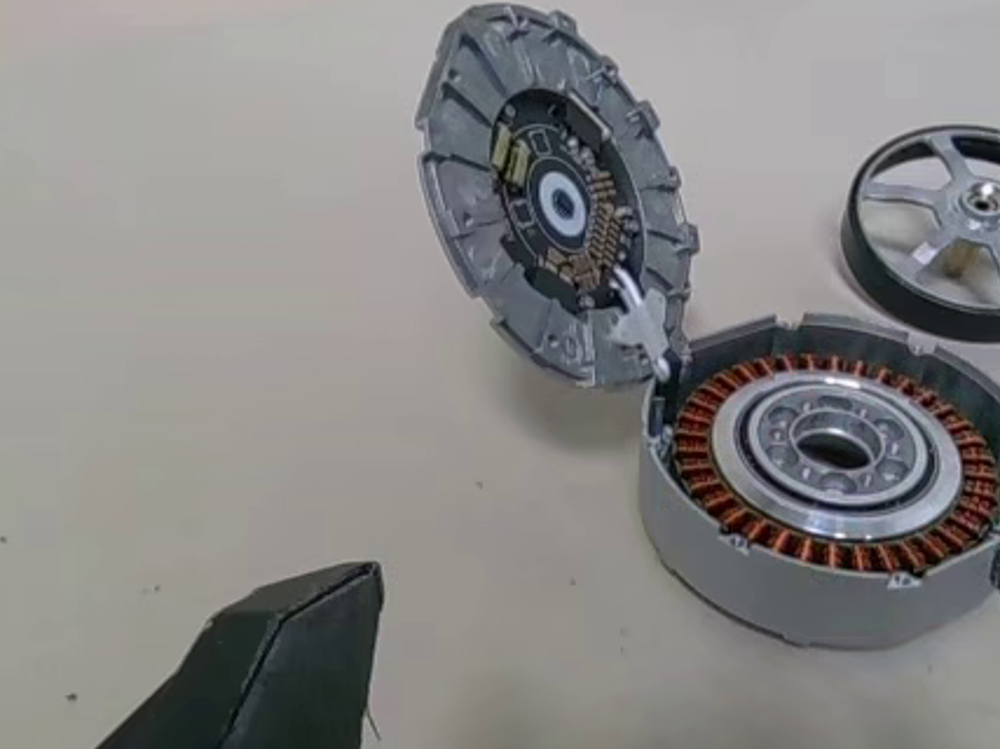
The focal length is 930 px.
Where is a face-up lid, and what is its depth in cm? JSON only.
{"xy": [546, 174], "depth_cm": 19.1}
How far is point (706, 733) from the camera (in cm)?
17.5
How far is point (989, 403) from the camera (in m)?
0.208
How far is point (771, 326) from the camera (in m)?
0.221
